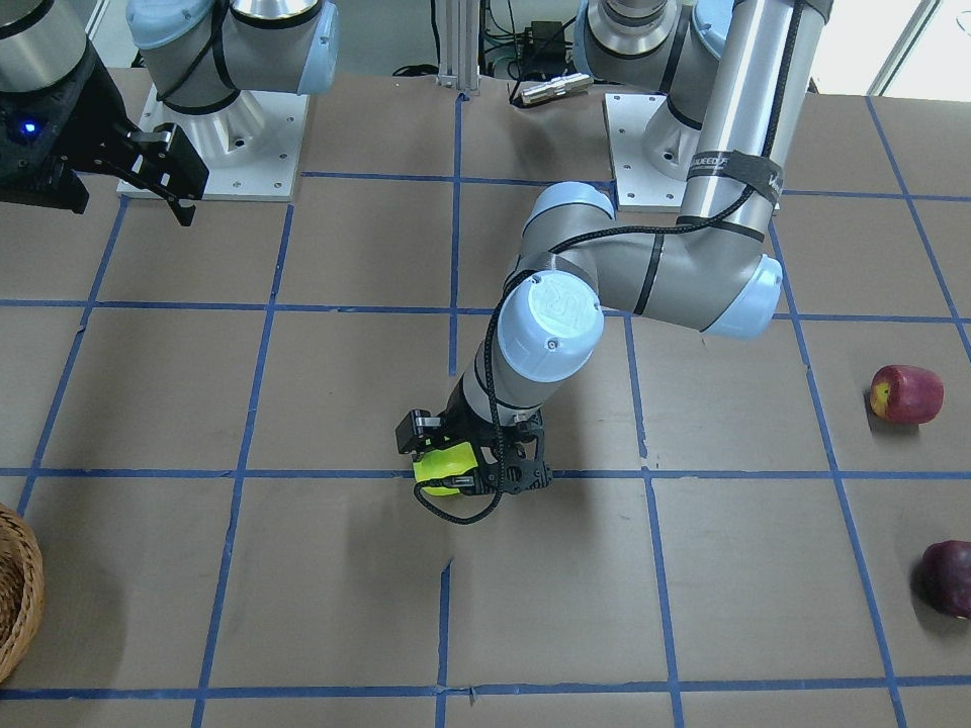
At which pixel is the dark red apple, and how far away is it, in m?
(962, 577), 0.750 m
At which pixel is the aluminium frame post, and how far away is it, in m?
(457, 20), 1.090 m
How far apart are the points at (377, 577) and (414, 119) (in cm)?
73.8
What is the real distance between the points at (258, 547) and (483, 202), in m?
0.59
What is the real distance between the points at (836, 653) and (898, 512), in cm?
20.1
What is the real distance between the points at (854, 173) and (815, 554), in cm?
65.6
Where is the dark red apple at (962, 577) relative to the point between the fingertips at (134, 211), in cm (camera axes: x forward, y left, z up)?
14.0, -80.8, -35.8
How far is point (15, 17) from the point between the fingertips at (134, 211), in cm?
22.3
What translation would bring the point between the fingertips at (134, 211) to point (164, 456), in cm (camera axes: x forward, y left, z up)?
23.5, 8.8, -24.1
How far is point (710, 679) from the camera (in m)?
0.75
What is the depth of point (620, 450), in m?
0.88
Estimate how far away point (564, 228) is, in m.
0.59
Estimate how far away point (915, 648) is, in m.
0.78
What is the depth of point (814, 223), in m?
1.09
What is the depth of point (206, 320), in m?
0.95
